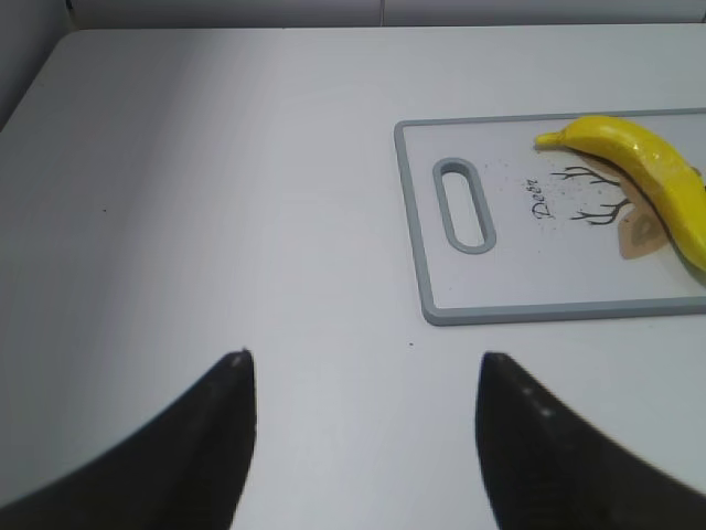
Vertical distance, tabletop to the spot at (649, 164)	3.3 centimeters
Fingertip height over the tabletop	21.9 centimeters
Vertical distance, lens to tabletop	33.2 centimeters
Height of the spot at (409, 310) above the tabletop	0.0 centimeters
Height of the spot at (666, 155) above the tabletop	3.8 centimeters
